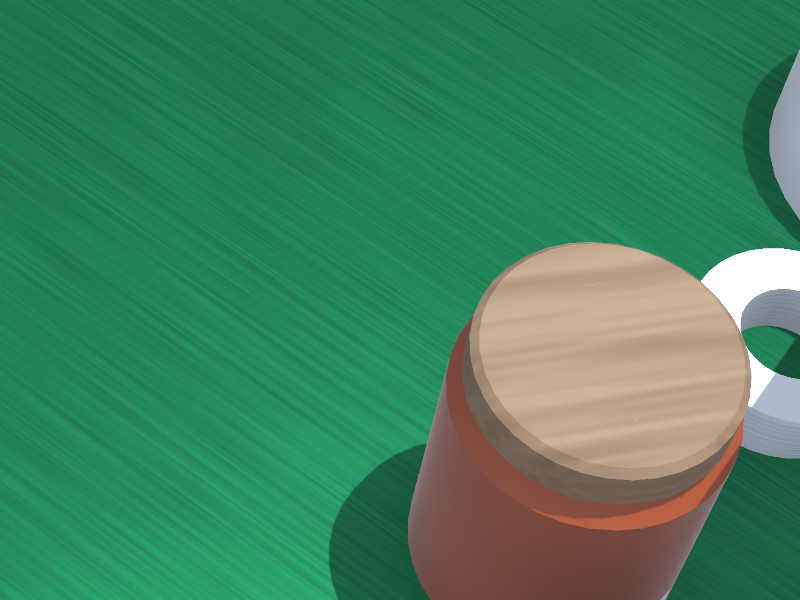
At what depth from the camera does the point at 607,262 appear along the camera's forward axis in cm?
49.5

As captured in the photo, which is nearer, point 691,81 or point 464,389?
point 464,389

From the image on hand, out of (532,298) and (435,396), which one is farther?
(435,396)

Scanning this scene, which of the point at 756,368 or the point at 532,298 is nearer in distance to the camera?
the point at 532,298

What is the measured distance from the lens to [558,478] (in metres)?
0.466

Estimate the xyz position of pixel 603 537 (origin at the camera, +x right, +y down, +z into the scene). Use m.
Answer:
(0.048, 0.056, 0.477)

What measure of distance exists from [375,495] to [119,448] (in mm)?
72

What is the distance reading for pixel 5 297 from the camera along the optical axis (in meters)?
0.584

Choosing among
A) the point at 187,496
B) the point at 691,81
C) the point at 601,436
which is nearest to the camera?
the point at 601,436

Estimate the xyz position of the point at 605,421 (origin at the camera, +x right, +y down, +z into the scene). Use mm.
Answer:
(47, 28, 467)

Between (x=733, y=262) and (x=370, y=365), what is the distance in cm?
11.3

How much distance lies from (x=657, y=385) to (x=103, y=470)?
0.540 feet

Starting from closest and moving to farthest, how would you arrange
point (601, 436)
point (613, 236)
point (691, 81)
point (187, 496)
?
point (601, 436) → point (187, 496) → point (613, 236) → point (691, 81)

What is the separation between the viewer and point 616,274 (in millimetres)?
493

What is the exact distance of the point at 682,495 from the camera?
1.569 feet

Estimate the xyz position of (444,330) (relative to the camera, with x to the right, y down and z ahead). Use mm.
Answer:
(13, 9, 597)

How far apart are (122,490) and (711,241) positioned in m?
0.202

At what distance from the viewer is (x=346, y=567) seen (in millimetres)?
547

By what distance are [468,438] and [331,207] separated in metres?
0.154

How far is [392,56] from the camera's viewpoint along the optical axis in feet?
2.160

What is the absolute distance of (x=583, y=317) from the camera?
1.588 feet

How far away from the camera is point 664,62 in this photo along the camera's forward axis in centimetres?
67.3

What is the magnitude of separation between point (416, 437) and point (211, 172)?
11.0 cm
